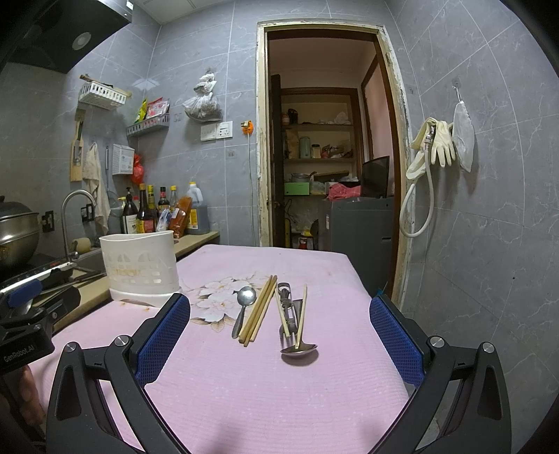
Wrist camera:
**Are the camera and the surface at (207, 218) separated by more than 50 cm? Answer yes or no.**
Yes.

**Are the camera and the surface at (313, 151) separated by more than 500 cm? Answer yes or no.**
No.

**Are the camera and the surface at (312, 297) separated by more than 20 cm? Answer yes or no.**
Yes.

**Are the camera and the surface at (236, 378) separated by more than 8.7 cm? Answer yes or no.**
Yes.

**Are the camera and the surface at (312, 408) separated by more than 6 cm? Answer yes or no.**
Yes.

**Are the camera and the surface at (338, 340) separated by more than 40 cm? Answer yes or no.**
No.

